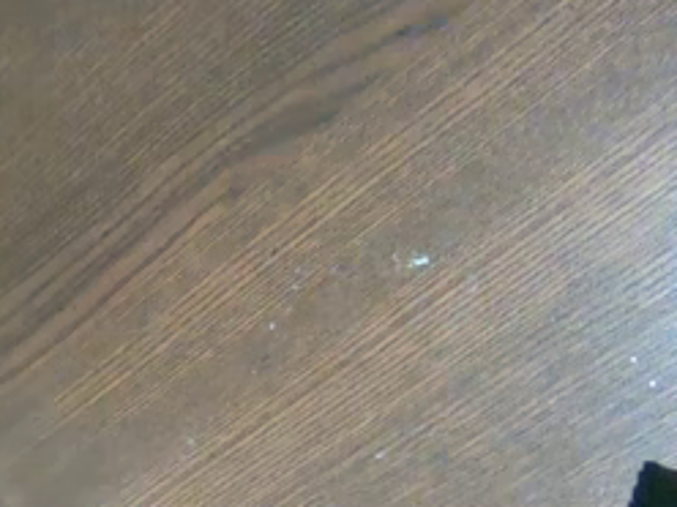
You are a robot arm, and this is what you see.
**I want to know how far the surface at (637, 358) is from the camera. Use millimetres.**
It's about 333 millimetres away.

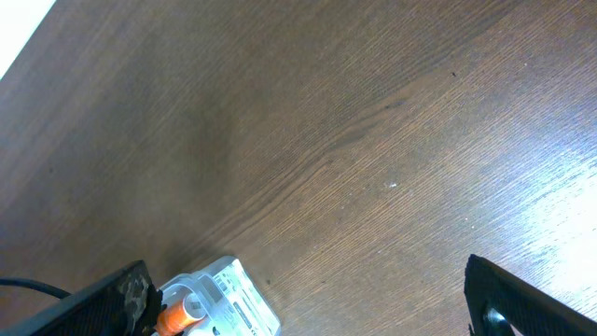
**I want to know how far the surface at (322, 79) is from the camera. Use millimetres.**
It's about 329 millimetres away.

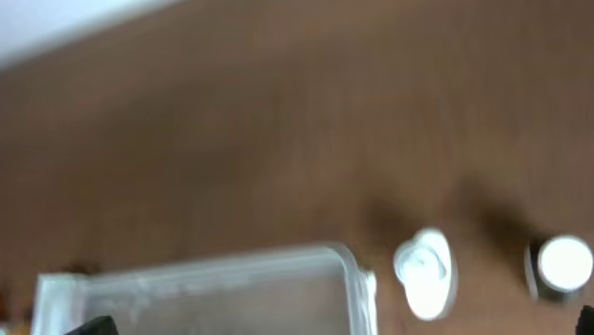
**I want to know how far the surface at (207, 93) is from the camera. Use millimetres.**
It's about 567 millimetres away.

